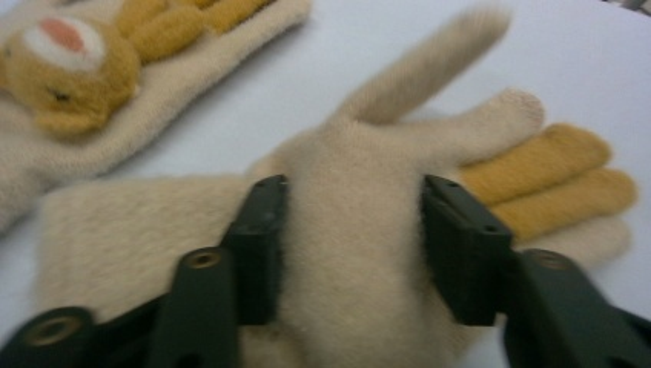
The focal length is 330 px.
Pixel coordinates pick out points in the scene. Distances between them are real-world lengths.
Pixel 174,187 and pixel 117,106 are 5.1 centimeters apart.
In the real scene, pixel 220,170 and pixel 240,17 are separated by 7.2 centimeters, point to point.
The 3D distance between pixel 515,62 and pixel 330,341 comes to 18.2 centimeters.
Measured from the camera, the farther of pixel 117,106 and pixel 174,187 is pixel 117,106.
